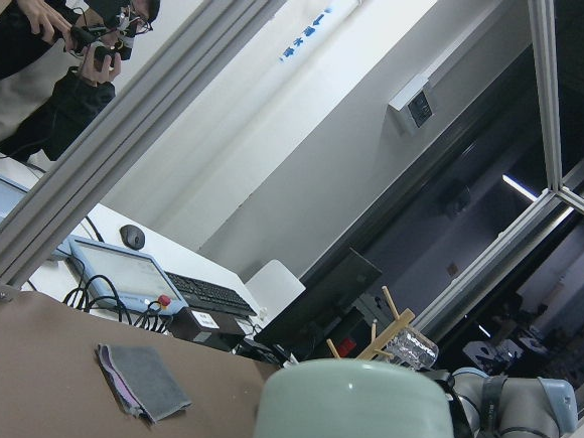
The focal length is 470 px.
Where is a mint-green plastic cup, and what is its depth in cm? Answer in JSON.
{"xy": [340, 420], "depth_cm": 10.4}
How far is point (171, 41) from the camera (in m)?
0.53
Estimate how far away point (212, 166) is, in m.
2.73
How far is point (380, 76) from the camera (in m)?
2.55
